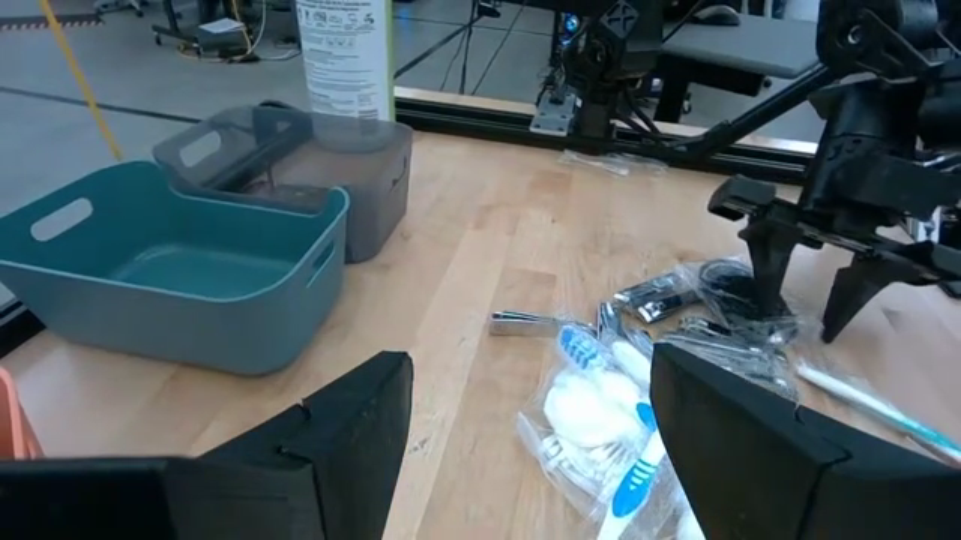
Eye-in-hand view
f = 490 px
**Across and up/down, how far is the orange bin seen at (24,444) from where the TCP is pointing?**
Move 193mm left and 73mm down.

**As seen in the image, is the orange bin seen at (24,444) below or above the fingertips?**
In the image, the orange bin seen at (24,444) is below the fingertips.

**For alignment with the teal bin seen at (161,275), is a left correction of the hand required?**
Yep

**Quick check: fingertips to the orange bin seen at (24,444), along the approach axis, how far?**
60mm or so.

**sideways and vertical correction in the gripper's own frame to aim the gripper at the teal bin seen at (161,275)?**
Shift 271mm left and 77mm down.

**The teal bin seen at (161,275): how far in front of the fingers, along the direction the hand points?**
About 267mm along the axis.

